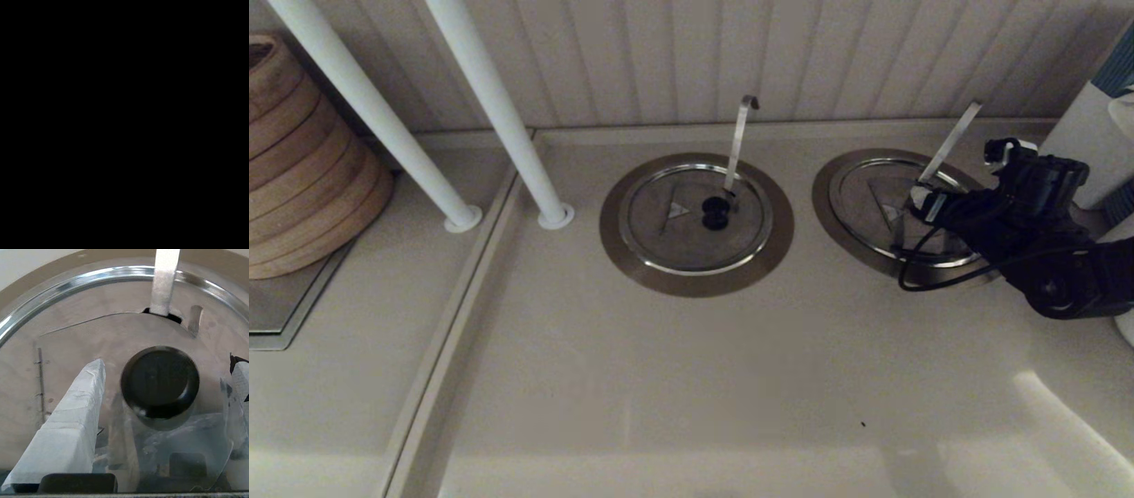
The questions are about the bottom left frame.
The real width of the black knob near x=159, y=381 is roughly 4.2 cm.
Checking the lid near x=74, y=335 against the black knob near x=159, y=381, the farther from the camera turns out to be the lid.
